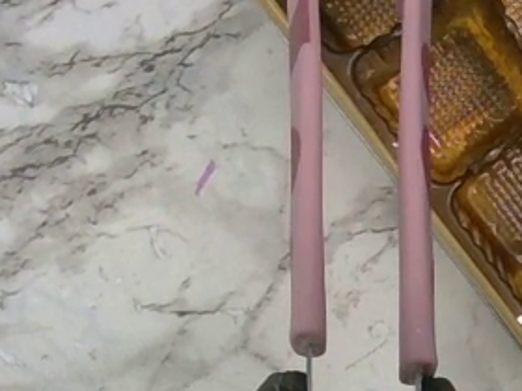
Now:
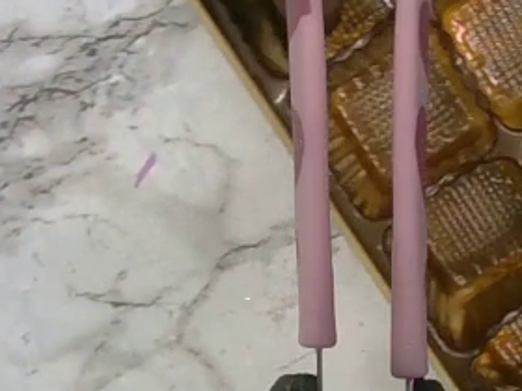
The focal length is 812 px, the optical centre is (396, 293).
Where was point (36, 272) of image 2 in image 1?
[102, 287]
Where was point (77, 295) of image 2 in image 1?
[142, 307]
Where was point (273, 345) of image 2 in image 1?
[339, 343]
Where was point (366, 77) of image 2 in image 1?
hidden
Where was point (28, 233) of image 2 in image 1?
[93, 249]
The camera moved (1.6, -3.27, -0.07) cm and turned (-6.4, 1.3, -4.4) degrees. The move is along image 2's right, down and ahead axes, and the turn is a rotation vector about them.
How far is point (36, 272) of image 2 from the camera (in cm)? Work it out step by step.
In image 1: (102, 287)
Lens distortion: small
Corrected for the turn = (102, 287) rotated by (6.4, -1.3, 4.4) degrees = (83, 172)
Disparity in y = 172 − 272 = -100 px
Pixels from centre = 172 − 293 = -121 px
Depth = (focal length × move down − pixels from centre × move ahead) ÷ disparity = (812 × (-3.27) − (-121) × (-0.07)) ÷ (-100) = (-2655.24 − 8.47) ÷ (-100) = -2663.71 ÷ (-100) = 26.6 cm
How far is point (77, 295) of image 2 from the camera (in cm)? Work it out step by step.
In image 1: (142, 307)
Lens distortion: small
Corrected for the turn = (142, 307) rotated by (6.4, -1.3, 4.4) degrees = (123, 195)
Disparity in y = 195 − 295 = -100 px
Pixels from centre = 195 − 293 = -98 px
Depth = (focal length × move down − pixels from centre × move ahead) ÷ disparity = (812 × (-3.27) − (-98) × (-0.07)) ÷ (-100) = (-2655.24 − 6.86) ÷ (-100) = -2662.1 ÷ (-100) = 26.6 cm
